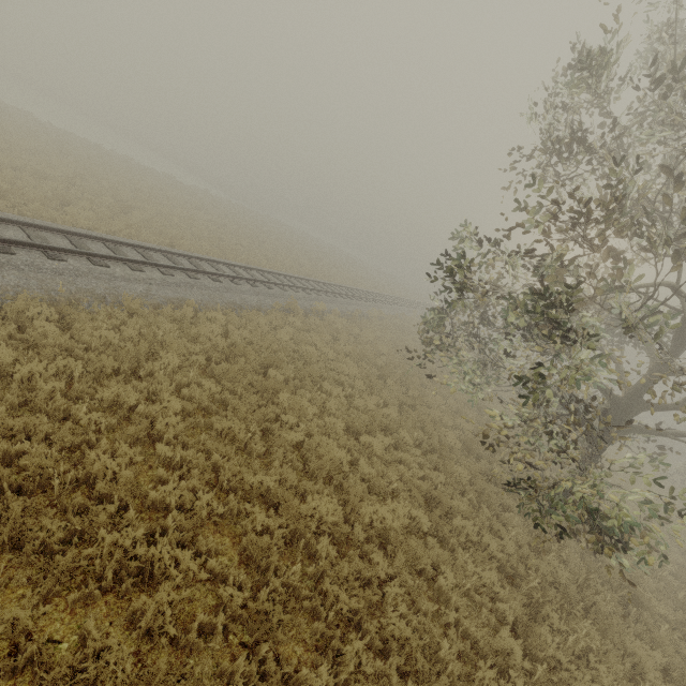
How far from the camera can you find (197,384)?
28.1 feet

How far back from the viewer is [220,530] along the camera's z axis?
564cm

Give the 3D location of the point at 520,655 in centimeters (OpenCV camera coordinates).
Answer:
(294, 518, 569)

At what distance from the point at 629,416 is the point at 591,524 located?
15.1 ft

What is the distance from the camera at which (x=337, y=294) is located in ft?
75.8

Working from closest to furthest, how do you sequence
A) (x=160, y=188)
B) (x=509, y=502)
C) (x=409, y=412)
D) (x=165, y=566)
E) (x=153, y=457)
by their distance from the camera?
(x=165, y=566) < (x=153, y=457) < (x=509, y=502) < (x=409, y=412) < (x=160, y=188)

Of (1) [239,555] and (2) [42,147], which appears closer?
(1) [239,555]

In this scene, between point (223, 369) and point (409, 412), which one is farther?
point (409, 412)

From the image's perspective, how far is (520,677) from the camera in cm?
566

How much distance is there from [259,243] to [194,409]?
22028 millimetres

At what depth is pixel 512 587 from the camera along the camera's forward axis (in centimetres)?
743

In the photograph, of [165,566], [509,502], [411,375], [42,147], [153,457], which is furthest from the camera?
[42,147]

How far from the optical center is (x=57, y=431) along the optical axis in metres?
5.46

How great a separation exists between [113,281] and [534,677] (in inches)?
516

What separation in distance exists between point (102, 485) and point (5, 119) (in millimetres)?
30707

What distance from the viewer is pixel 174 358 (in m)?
8.13

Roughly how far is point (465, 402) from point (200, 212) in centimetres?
2362

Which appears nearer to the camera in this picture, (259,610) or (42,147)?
(259,610)

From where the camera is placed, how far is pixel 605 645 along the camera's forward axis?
6.62 m

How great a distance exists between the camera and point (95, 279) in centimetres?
974
